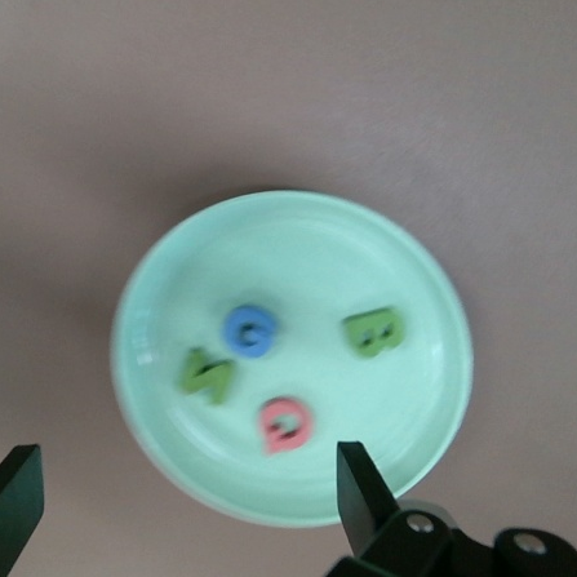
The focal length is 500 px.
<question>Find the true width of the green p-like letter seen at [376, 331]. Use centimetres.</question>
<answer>Somewhere near 2.3 centimetres.</answer>
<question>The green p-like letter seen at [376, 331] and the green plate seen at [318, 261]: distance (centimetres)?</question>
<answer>That's roughly 5.1 centimetres.</answer>
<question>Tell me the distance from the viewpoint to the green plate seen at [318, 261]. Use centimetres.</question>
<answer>The green plate seen at [318, 261] sits about 29.0 centimetres away.</answer>
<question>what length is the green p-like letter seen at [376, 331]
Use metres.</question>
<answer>Probably 0.032 metres.</answer>
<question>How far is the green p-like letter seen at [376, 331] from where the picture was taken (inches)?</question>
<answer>Approximately 11.2 inches.</answer>
